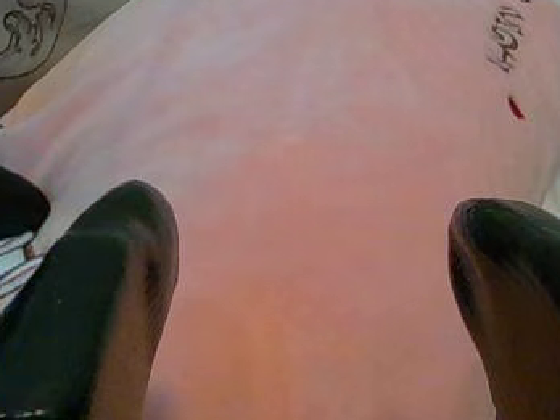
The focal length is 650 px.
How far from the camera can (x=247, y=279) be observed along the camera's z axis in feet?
0.54

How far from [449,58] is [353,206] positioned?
10.6cm

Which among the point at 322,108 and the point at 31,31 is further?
the point at 31,31

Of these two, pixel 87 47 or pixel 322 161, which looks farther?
pixel 87 47

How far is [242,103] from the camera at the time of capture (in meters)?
0.22

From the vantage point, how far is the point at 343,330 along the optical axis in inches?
6.31

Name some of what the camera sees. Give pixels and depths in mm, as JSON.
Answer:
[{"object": "pillow", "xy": [346, 98], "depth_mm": 223}]

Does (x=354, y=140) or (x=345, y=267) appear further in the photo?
(x=354, y=140)

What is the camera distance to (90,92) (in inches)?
9.31

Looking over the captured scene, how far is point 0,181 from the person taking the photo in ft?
0.67

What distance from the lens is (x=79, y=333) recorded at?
0.217 ft

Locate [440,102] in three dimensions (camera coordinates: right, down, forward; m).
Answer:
(0.058, -0.039, 0.236)

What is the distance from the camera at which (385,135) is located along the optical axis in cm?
21.3

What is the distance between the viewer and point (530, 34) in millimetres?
305

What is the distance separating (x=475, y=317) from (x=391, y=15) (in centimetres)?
19.9

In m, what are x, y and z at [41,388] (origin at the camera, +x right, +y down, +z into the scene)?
(-0.022, 0.016, 0.061)

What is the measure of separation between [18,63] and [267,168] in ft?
0.83

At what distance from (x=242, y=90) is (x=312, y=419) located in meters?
0.12
